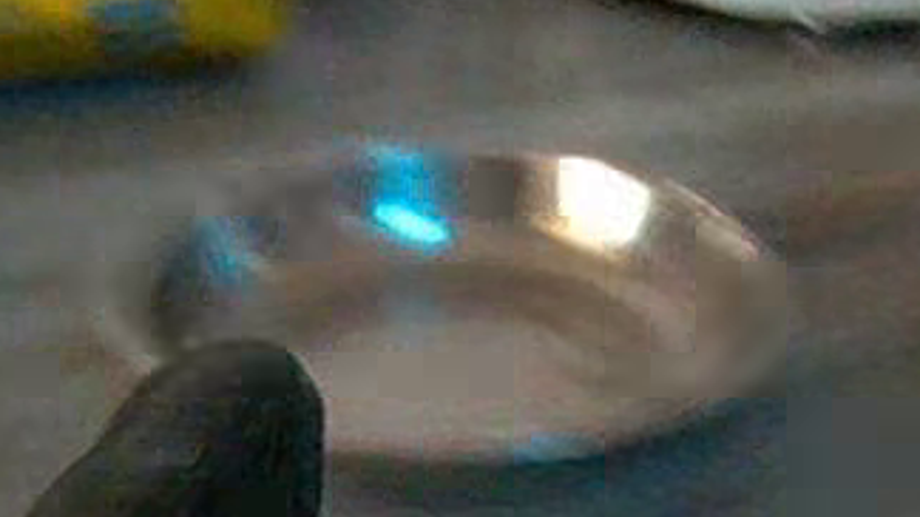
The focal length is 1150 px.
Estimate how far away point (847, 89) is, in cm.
48.4
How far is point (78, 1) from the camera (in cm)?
42.0
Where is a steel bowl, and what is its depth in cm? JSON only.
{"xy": [486, 308], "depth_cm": 30.0}
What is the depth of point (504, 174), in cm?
31.8
